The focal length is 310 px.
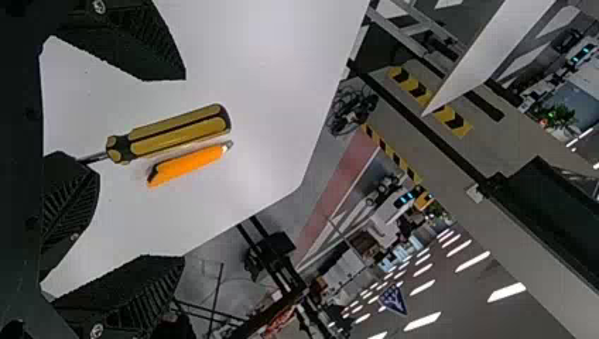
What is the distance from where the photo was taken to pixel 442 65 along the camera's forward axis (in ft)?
8.322

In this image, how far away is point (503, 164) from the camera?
221.2cm

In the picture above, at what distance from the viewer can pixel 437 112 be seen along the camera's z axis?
2.396 metres

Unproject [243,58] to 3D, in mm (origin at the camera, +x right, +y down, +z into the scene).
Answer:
(-75, -147, 410)

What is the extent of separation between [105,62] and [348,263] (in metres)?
8.516

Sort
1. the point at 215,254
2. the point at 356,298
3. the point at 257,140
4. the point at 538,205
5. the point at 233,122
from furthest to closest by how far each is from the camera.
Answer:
1. the point at 356,298
2. the point at 215,254
3. the point at 538,205
4. the point at 257,140
5. the point at 233,122

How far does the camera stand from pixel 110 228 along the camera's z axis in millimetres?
500

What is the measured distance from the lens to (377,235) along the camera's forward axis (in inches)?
367.25

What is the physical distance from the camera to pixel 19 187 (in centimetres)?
12.7

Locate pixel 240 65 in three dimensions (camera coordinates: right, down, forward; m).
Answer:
(-0.080, -0.140, 0.418)

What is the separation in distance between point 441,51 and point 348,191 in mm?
3151

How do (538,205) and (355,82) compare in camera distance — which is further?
(355,82)

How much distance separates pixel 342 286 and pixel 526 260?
6.590 meters

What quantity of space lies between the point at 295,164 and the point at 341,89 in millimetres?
1655

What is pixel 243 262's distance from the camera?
3.885 metres

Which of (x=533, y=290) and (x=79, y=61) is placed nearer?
(x=79, y=61)

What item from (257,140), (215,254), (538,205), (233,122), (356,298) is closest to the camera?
(233,122)

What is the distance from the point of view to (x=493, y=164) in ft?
7.354

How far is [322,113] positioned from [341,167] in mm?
3549

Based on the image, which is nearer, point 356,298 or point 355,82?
point 355,82

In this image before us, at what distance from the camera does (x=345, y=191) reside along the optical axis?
17.200 ft

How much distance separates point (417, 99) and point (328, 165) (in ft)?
4.624

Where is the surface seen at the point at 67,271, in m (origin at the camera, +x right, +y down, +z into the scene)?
(-0.386, 0.173, 0.504)
